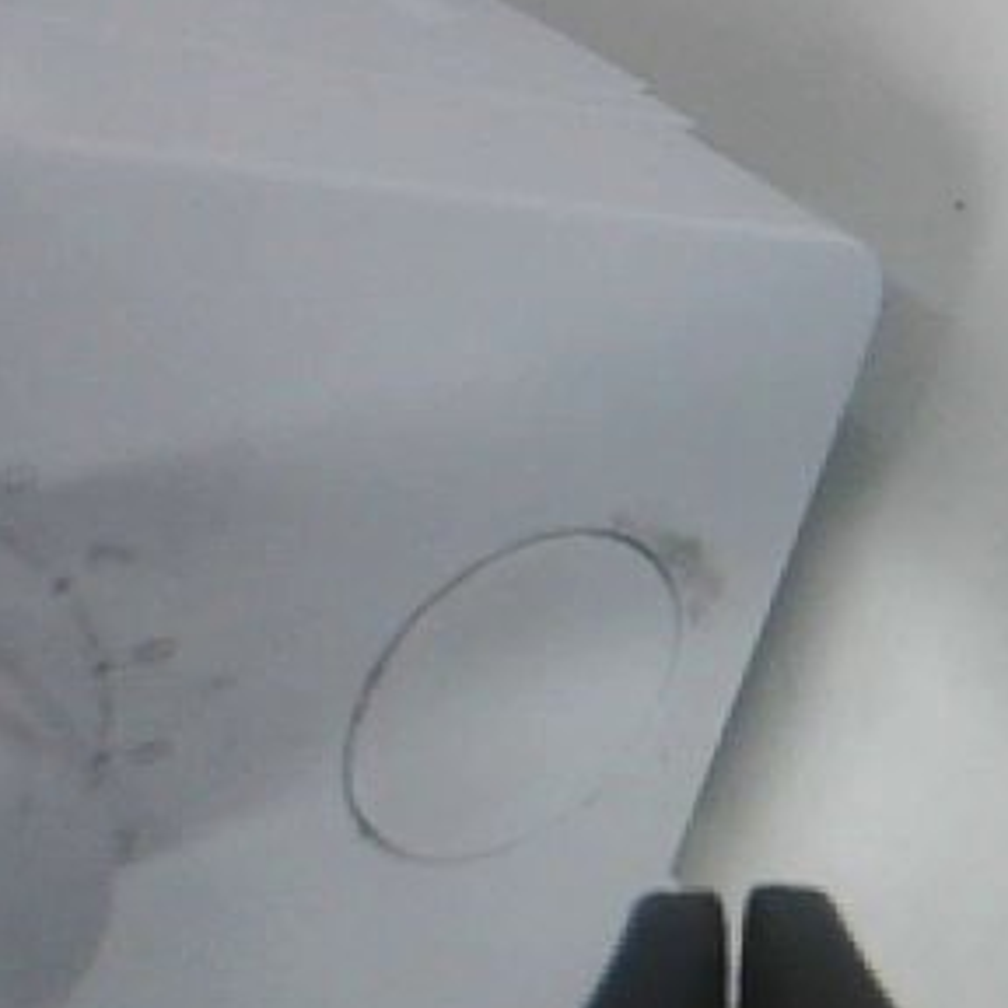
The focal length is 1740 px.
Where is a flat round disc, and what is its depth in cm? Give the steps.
Location: (512, 698)
Endpoints: (364, 829), (660, 567)
Size in the image = sqrt((660 - 364)**2 + (829 - 567)**2) = 395 px
True size ~ 3.5 cm
Depth = focal length * true size / size in the image = 1740 * 3.5 / 395 = 15.4 cm
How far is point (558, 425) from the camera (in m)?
0.142
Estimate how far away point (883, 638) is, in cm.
18.5
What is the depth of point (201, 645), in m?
0.130
